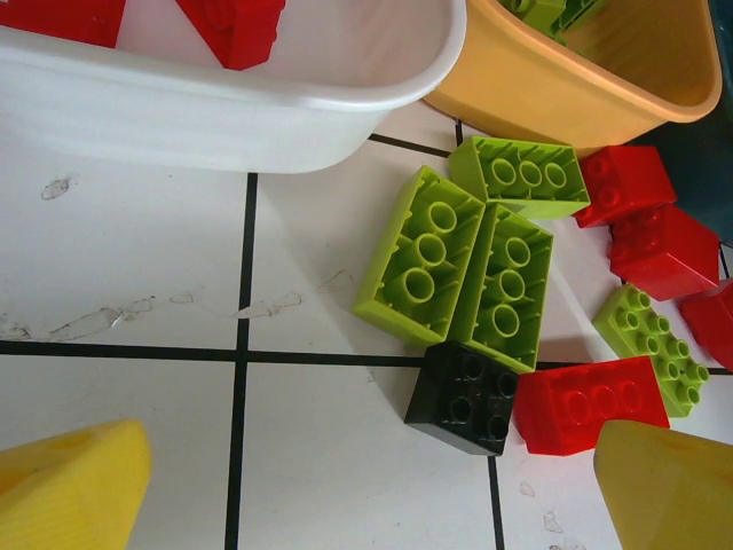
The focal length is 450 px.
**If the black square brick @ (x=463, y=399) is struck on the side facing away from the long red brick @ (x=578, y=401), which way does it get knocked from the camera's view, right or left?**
Right.

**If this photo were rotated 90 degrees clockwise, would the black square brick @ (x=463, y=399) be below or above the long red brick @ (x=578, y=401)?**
Above.

